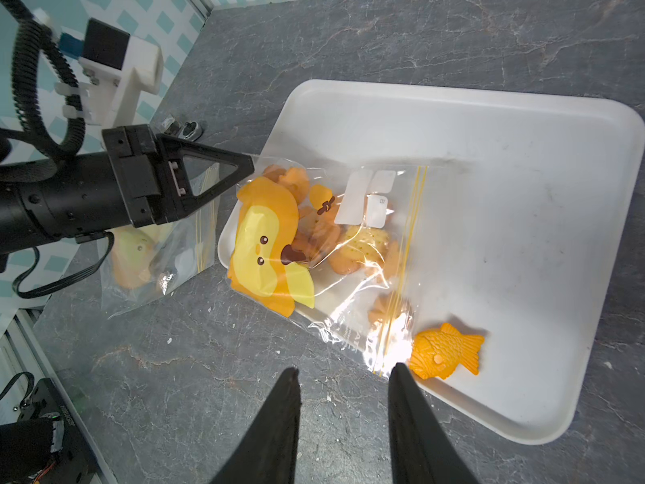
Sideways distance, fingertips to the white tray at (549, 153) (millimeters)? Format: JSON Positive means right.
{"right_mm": 191}
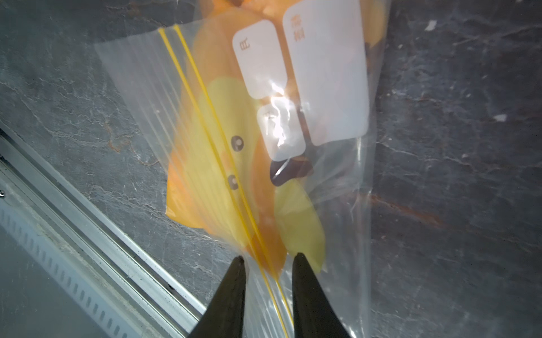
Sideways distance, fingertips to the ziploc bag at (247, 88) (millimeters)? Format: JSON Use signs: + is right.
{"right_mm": -11}
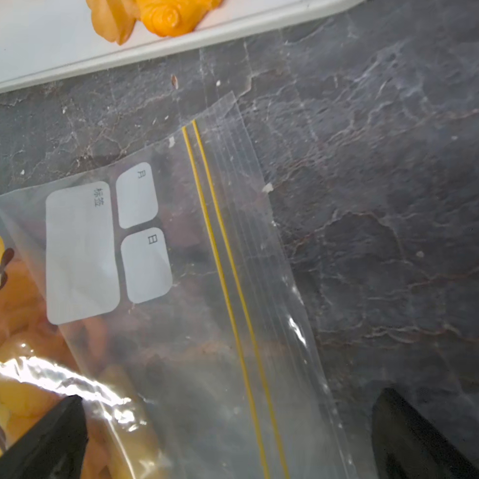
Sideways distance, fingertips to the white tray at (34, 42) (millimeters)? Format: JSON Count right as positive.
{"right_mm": -122}
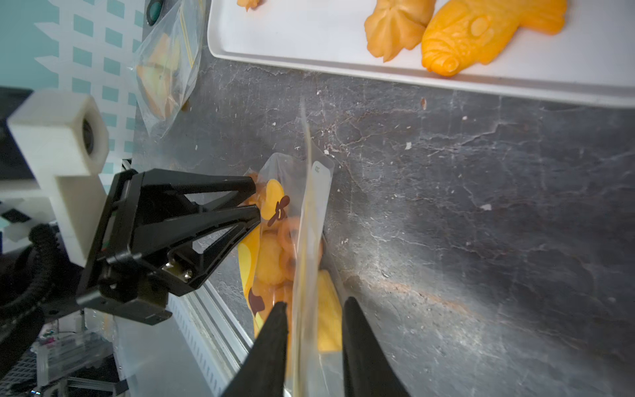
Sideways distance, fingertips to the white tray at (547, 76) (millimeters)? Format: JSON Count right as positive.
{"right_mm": 110}
